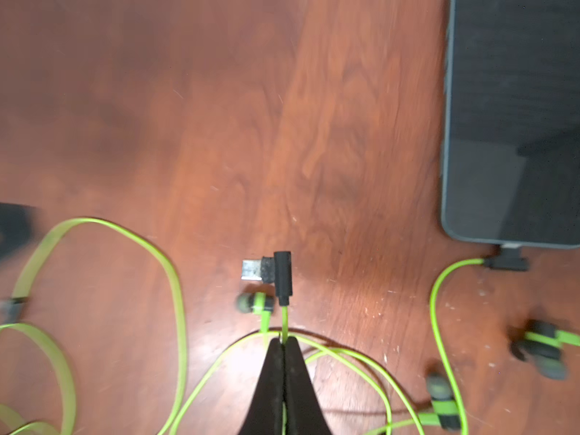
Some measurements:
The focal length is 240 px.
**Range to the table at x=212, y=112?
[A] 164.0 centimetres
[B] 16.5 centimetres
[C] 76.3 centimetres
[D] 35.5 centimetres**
B

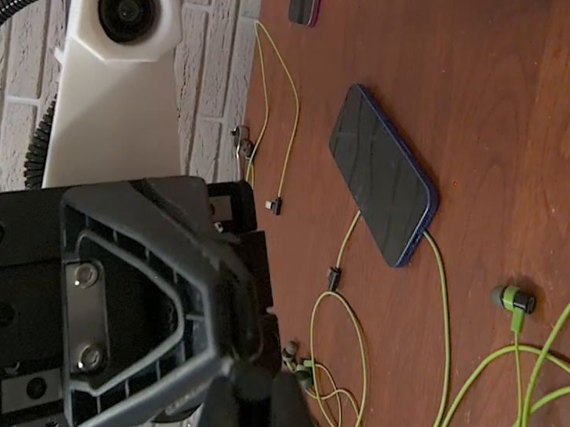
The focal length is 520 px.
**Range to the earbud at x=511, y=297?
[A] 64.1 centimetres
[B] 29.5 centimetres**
B

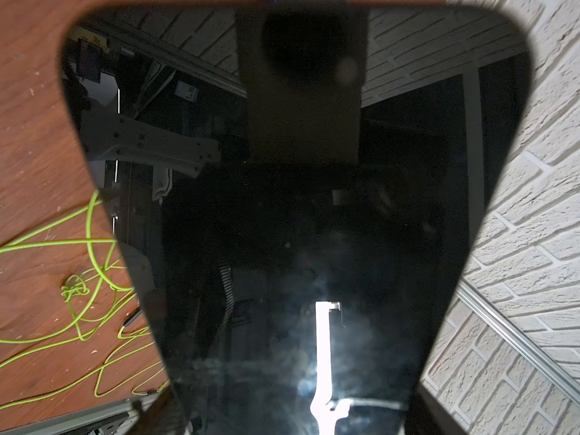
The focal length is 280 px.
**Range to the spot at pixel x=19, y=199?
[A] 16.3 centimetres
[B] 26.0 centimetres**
A

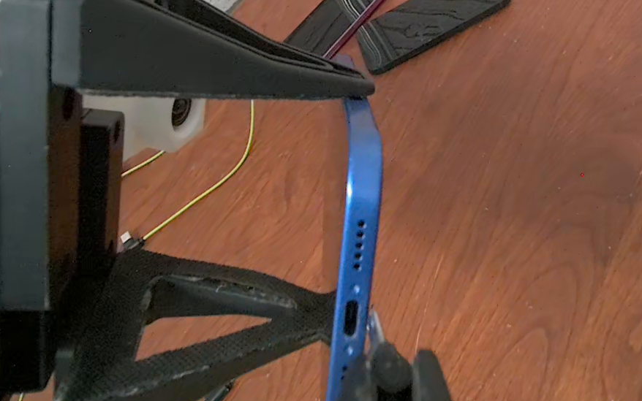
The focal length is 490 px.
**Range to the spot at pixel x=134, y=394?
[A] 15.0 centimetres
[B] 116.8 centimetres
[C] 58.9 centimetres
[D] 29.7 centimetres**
A

